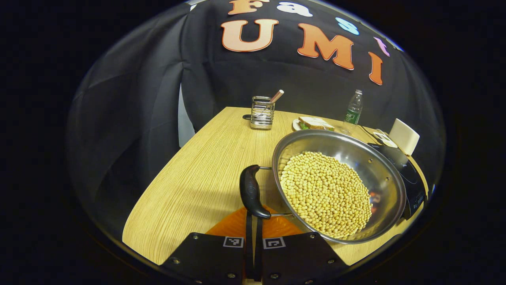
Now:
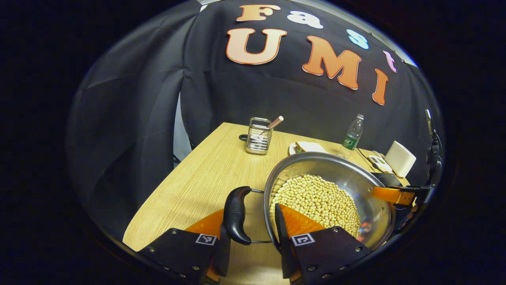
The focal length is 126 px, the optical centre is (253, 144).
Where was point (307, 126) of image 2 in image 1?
[308, 106]
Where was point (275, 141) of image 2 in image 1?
[278, 119]
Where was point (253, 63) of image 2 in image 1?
[249, 50]
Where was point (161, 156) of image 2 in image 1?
[166, 145]
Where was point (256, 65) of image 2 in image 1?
[252, 52]
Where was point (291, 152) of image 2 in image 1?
[295, 127]
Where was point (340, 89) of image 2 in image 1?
[337, 70]
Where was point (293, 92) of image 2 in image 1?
[291, 74]
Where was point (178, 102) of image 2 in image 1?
[180, 93]
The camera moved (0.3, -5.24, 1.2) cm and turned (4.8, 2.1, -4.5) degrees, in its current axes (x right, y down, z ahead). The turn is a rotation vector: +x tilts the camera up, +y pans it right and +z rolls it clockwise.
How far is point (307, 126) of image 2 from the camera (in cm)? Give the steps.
Match in image 1: (308, 106)
Lens distortion: too large to triangulate
Depth by eye ≈ 66.1 cm
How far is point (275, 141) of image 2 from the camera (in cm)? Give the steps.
Match in image 1: (278, 119)
Lens distortion: small
Corrected for the turn = (278, 119) rotated by (-4.8, -2.1, 4.5) degrees = (274, 132)
Shift in y = 132 - 141 = -9 px, too small to triangulate
Depth by eye ≈ 50.6 cm
